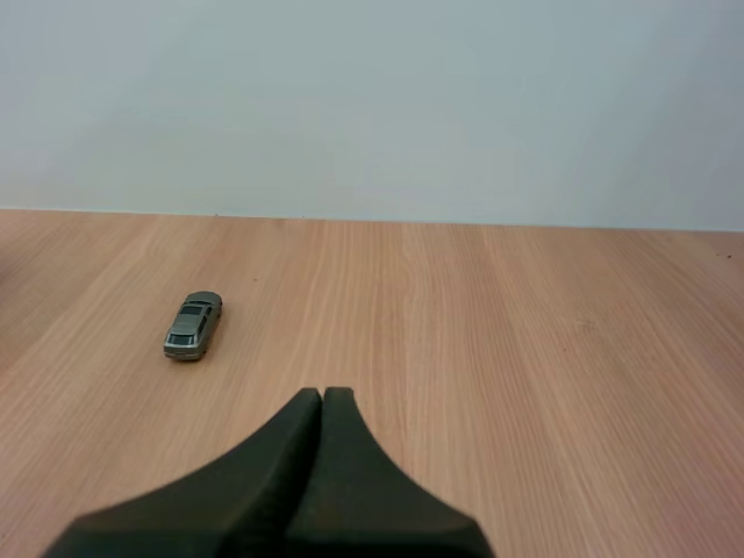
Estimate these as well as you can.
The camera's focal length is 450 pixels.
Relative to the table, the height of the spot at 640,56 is 7in.
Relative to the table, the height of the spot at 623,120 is 4in.
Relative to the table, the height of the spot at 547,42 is 7in.
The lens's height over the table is 9in.
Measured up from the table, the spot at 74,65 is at 6in.
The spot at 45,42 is 7in above the table.
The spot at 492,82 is 6in above the table.
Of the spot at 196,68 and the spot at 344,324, the spot at 196,68 is higher.
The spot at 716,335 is 0in above the table.
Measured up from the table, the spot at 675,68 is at 6in.
